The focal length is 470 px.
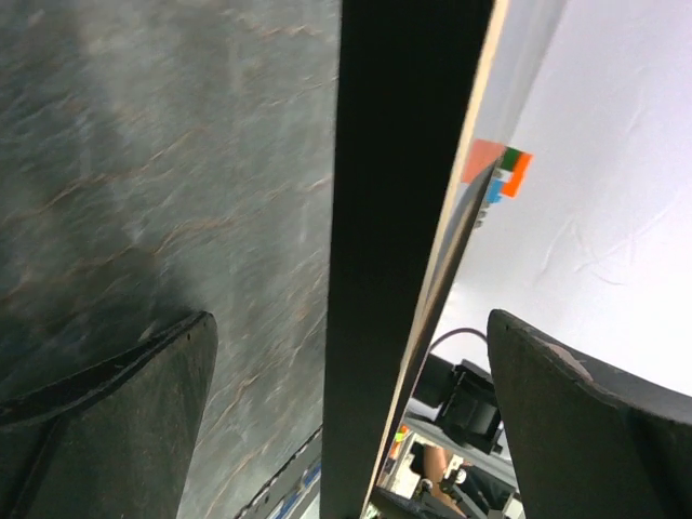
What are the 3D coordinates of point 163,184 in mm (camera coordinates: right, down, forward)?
(-44, -18, 114)

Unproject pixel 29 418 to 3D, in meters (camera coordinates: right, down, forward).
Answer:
(-0.047, 0.024, 0.069)

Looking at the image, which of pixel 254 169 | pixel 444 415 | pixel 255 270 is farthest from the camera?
pixel 444 415

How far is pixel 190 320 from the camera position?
132mm

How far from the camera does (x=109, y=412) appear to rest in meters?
0.085

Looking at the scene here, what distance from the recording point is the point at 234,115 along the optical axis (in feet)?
0.415

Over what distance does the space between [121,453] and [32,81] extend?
0.068 m

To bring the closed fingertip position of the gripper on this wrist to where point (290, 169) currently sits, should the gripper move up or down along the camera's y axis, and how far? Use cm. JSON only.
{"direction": "up", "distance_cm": 5.1}

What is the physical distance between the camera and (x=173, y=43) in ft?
0.327

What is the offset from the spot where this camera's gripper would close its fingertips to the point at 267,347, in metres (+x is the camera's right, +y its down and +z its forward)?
(-0.036, 0.021, 0.061)

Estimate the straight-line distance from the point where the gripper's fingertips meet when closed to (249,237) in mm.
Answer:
44

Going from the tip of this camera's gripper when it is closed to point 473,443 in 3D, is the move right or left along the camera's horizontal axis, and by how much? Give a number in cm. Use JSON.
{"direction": "right", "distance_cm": 14.6}

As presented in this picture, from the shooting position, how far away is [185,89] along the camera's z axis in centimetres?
10.7

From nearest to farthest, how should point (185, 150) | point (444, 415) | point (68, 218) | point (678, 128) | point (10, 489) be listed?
point (10, 489)
point (68, 218)
point (185, 150)
point (444, 415)
point (678, 128)

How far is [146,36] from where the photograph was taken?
0.093 m

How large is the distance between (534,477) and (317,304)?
0.154 metres

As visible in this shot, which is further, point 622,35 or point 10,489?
point 622,35

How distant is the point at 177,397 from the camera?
11.6 cm

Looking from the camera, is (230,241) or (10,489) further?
(230,241)

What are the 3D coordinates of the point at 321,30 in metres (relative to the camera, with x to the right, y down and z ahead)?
(-0.008, -0.072, 0.147)

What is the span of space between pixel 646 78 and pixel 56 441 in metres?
0.854

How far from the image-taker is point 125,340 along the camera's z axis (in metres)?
0.125

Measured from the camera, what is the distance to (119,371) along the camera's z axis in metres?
0.095

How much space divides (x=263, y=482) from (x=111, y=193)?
24.3 cm

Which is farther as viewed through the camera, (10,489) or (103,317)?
(103,317)

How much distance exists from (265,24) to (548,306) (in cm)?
79.9

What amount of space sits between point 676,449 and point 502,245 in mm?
798
